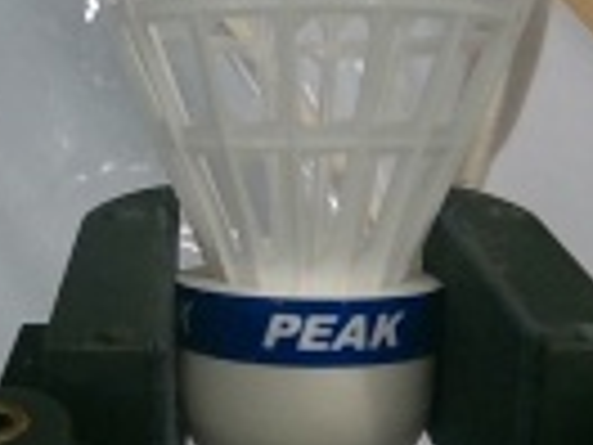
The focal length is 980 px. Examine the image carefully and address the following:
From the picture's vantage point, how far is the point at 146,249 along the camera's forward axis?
3.77 inches

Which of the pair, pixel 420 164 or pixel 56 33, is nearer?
pixel 420 164

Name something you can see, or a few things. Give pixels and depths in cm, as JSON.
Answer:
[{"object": "white plastic shuttlecock", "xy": [312, 177], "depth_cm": 9.2}]

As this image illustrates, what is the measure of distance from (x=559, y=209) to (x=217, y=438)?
289 mm

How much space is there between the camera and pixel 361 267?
9.5 centimetres

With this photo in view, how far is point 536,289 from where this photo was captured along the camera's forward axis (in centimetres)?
8.6

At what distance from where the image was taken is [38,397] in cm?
7.5

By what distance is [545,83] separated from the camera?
386 mm

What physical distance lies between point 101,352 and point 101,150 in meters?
0.294

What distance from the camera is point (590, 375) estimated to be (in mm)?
78

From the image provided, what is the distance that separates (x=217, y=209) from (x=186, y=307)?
0.40 inches

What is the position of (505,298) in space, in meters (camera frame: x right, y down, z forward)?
(0.018, 0.007, 0.085)

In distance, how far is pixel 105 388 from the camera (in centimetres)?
7.6

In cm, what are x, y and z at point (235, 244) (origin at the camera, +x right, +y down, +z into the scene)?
(-0.6, 0.2, 9.6)

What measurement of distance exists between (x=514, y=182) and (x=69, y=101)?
0.169 metres

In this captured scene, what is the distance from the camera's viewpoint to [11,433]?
0.071 meters
